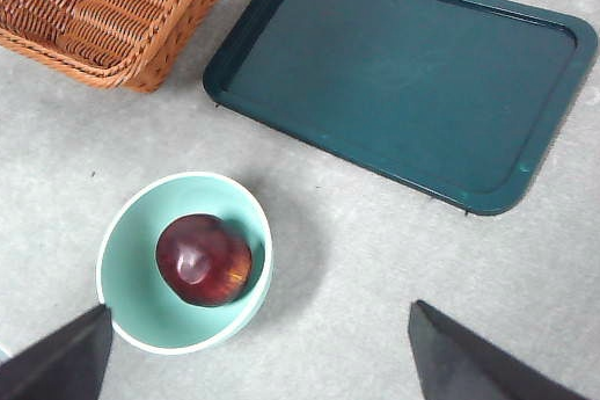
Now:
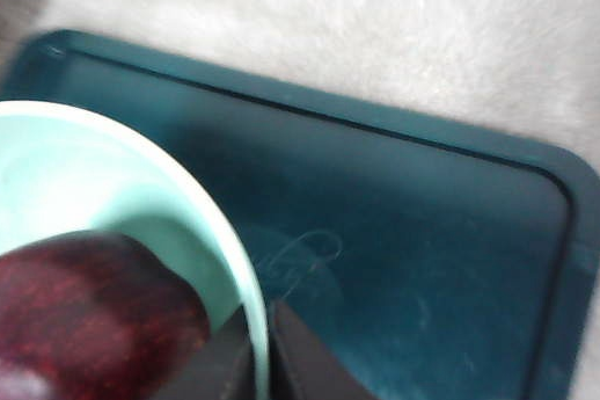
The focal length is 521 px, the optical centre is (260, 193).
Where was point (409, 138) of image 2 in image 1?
[493, 12]
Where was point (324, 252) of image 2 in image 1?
[436, 62]
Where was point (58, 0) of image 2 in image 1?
out of view
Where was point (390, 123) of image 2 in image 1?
[484, 4]
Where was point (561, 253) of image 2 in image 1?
[565, 67]
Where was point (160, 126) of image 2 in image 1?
[354, 2]
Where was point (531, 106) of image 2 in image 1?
[563, 4]
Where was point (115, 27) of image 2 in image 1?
out of view
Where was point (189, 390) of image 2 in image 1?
on the gripper
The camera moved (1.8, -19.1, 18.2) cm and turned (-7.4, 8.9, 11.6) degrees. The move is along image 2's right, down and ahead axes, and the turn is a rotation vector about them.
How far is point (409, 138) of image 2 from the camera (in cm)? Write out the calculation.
Same point in image 1: (493, 12)
Lens distortion: small
Corrected for the turn = (493, 12) rotated by (7.4, -8.9, -11.6) degrees = (365, -92)
Shift in y = -92 - 138 = -230 px
Pixels from centre = -92 - 193 = -285 px
Depth = (focal length * move down - pixels from centre * move ahead) / shift = (521 * (-19.1) - (-285) * 18.2) / (-230) = (-9951.1 - (-5187)) / (-230) = -4764.1 / (-230) = 20.7 cm
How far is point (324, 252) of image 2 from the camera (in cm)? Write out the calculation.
Same point in image 1: (436, 62)
Lens distortion: small
Corrected for the turn = (436, 62) rotated by (7.4, -8.9, -11.6) degrees = (319, -31)
Shift in y = -31 - 252 = -283 px
Pixels from centre = -31 - 193 = -224 px
Depth = (focal length * move down - pixels from centre * move ahead) / shift = (521 * (-19.1) - (-224) * 18.2) / (-283) = (-9951.1 - (-4076.8)) / (-283) = -5874.3 / (-283) = 20.8 cm
